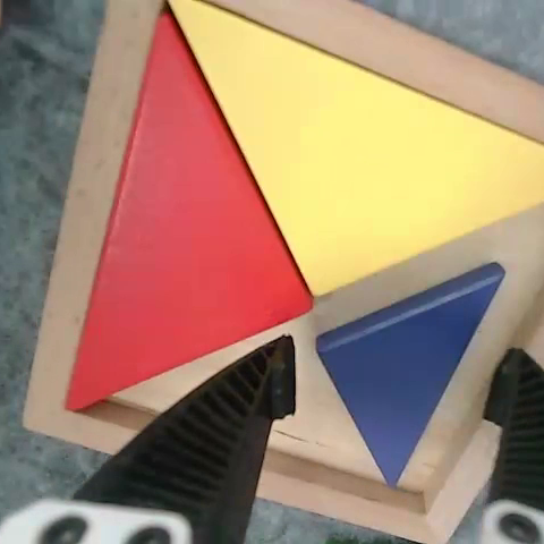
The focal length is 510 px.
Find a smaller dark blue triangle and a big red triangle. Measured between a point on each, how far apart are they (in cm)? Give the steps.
Smaller dark blue triangle: at (409, 341), depth ≈ 13.3 cm
Big red triangle: at (170, 238), depth ≈ 12.0 cm
Difference across the image ≈ 6.4 cm
Depth difference = 13.3 - 12.0 = 1.3 cm
Distance = sqrt(difference across the image^2 + depth difference^2) = sqrt(6.4^2 + 1.3^2) = 6.5 cm
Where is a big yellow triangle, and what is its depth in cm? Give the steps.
Location: (354, 158)
Edges: (306, 282), (390, 81)
Apparent span = sqrt((390 - 306)^2 + (282 - 81)^2) = 218 px
Real span ≈ 4.9 cm
Depth = focal length * real span / apparent span = 510 * 4.9 / 218 = 11.5 cm
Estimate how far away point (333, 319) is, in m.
0.134
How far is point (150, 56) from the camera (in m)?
0.107
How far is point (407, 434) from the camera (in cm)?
14.5
